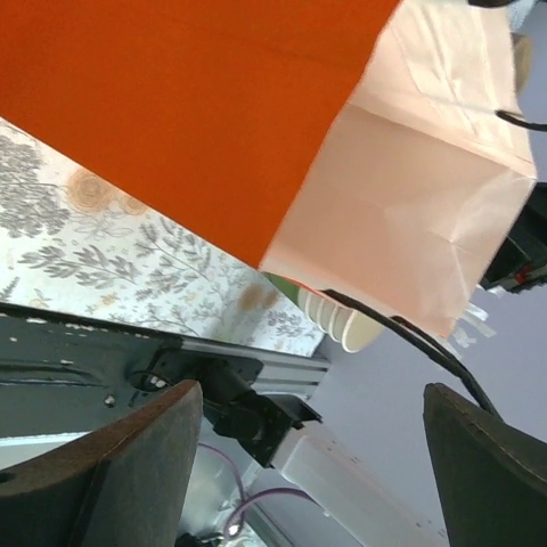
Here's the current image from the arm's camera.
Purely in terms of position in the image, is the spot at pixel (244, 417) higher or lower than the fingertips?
Lower.
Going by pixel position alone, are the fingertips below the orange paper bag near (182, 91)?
Yes.
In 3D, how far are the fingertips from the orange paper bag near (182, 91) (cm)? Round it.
Approximately 8cm.
